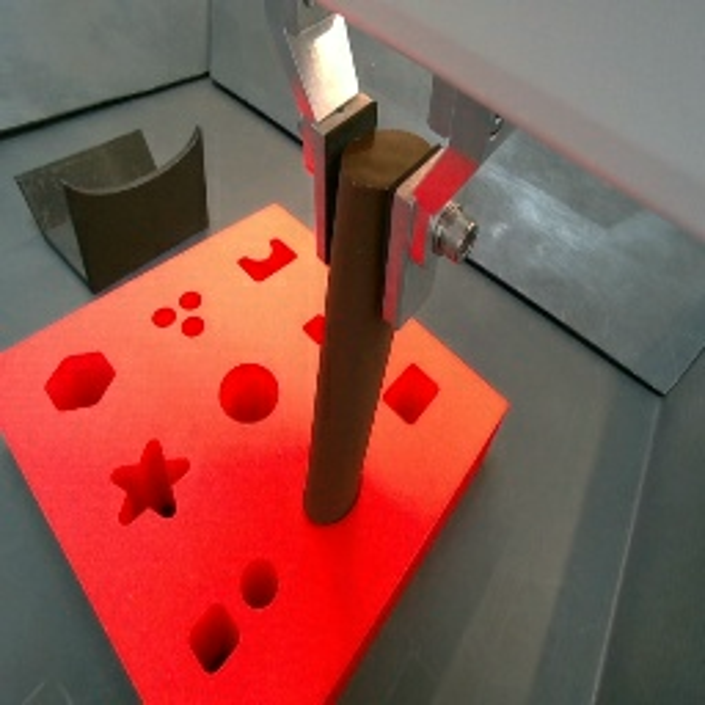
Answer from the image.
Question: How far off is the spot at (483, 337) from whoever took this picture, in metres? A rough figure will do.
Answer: 0.39 m

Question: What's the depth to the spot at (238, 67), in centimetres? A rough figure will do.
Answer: 59 cm

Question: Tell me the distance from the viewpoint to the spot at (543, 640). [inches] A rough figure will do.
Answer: 10 in

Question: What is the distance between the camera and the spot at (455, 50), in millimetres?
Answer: 73 mm

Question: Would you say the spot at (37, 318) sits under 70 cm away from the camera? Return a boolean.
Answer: true

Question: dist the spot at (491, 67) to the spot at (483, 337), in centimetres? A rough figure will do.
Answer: 34 cm

